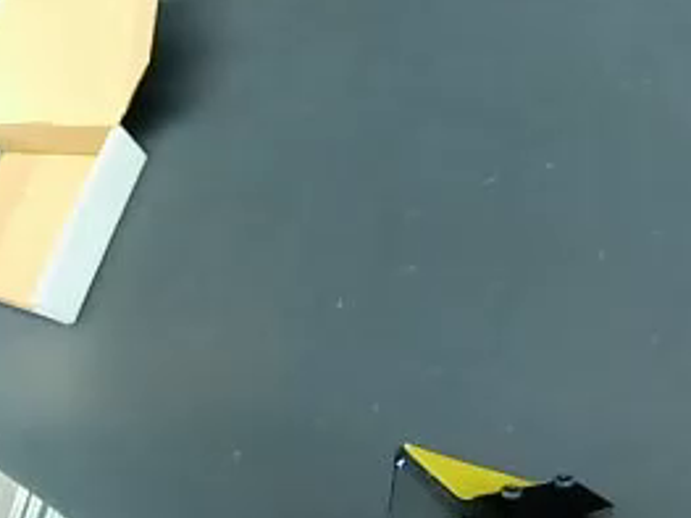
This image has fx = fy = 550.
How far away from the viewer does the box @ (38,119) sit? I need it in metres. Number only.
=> 0.390
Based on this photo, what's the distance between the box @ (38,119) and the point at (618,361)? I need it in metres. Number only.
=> 0.442
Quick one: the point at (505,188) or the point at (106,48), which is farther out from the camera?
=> point at (106,48)
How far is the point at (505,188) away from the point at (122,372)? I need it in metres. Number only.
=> 0.257
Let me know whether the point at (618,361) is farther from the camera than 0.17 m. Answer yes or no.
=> Yes.
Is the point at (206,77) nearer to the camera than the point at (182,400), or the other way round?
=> point at (182,400)
